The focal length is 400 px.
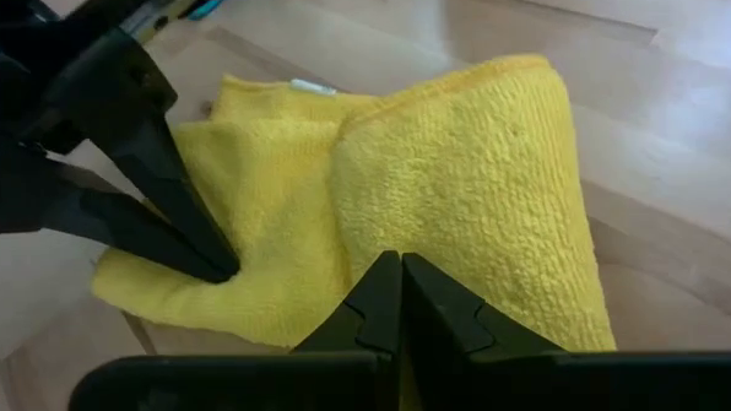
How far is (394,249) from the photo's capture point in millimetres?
113

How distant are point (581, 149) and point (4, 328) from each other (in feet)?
0.76

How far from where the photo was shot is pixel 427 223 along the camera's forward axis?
112 millimetres

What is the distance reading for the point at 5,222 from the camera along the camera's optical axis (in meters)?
0.12

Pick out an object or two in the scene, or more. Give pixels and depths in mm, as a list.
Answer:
- thick lobe [472, 166]: 109 mm

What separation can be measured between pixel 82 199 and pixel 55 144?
0.082 ft

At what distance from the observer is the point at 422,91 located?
0.13m

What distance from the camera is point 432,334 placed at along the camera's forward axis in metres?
0.07

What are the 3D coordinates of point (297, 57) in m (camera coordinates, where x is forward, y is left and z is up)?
(0.216, 0.037, 0.081)

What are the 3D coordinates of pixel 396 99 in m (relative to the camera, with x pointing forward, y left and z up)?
(0.133, -0.010, 0.035)

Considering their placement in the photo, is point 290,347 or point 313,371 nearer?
point 313,371

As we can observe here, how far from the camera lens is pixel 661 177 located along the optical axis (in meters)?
0.13

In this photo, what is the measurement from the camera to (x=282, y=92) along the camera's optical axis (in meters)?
0.19

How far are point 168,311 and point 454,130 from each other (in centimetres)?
11.3

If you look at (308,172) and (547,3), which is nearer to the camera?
(308,172)

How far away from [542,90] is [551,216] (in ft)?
0.13

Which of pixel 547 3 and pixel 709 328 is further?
pixel 547 3

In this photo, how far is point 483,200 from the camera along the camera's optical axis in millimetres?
105
